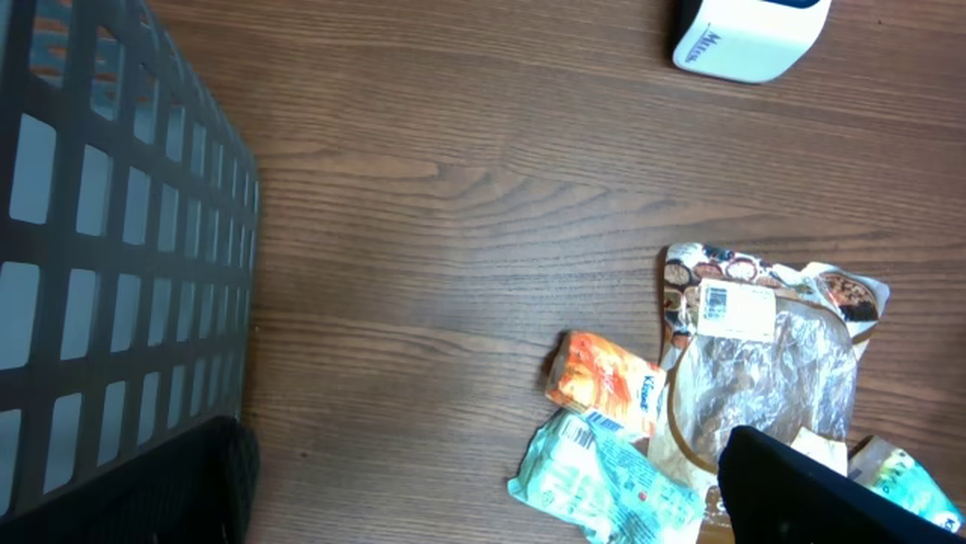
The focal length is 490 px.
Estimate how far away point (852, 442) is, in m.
0.380
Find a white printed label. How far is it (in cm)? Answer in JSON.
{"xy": [740, 310], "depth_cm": 34.1}
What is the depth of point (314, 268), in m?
0.354
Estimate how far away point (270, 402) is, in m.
0.344
